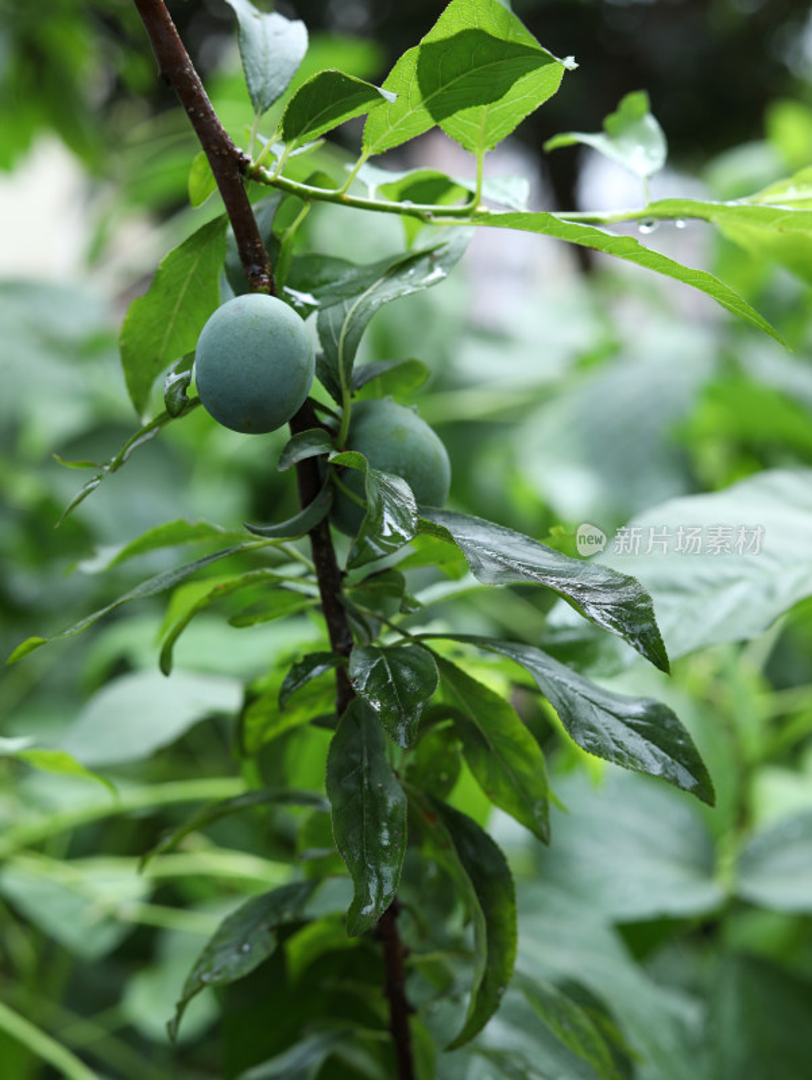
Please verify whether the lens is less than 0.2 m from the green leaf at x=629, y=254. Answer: No.
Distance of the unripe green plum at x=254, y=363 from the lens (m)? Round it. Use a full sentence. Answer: Measured from the camera, the unripe green plum at x=254, y=363 is 0.41 m away.
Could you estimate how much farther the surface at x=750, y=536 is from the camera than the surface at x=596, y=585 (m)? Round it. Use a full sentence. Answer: Measured from the camera, the surface at x=750, y=536 sits behind the surface at x=596, y=585 by 0.21 m.
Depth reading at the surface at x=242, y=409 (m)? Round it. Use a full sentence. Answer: The picture puts the surface at x=242, y=409 at a depth of 0.42 m.
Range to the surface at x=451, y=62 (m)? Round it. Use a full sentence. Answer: The camera is separated from the surface at x=451, y=62 by 0.43 m.
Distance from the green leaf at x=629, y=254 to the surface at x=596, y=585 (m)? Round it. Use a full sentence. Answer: Going straight from the surface at x=596, y=585 to the green leaf at x=629, y=254 covers 0.10 m.
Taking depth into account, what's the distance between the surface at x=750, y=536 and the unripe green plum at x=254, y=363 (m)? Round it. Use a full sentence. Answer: The surface at x=750, y=536 and the unripe green plum at x=254, y=363 sit about 0.27 m from each other.
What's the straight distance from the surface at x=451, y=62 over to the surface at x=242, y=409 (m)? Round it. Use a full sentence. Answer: From the surface at x=451, y=62 to the surface at x=242, y=409 it is 0.11 m.
